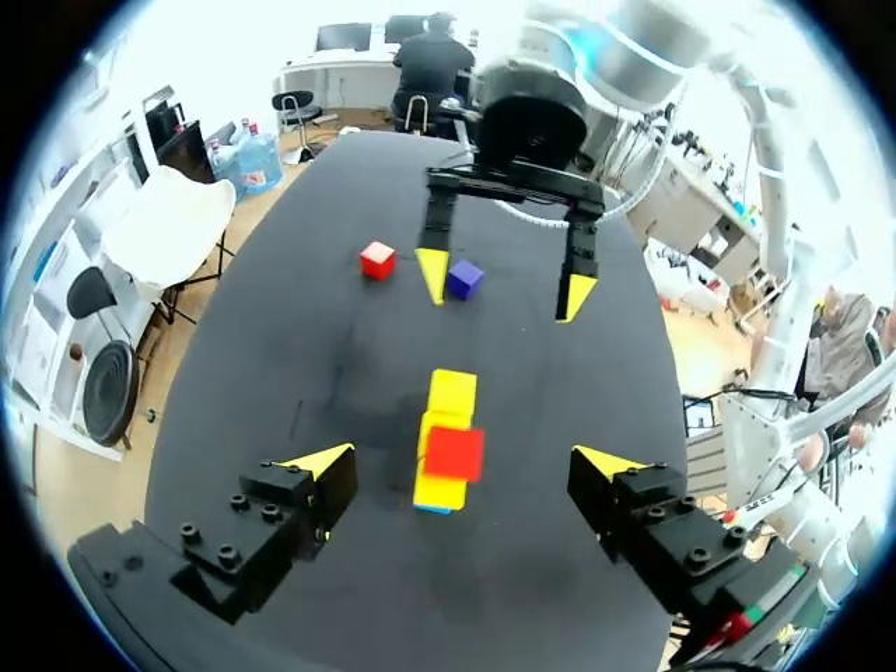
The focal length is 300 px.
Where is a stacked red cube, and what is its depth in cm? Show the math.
Pixel: (455, 452)
Edges: (425, 449), (484, 456)
Size in the image = √((484 − 425)² + (456 − 449)²) = 59 px
Real size ≈ 3.3 cm
Depth = focal length × real size / size in the image = 300 × 3.3 / 59 = 16.8 cm
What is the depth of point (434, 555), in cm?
21.7
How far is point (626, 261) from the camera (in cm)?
47.7
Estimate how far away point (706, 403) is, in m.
0.88
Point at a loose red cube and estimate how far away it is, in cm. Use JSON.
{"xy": [378, 259], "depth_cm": 32.1}
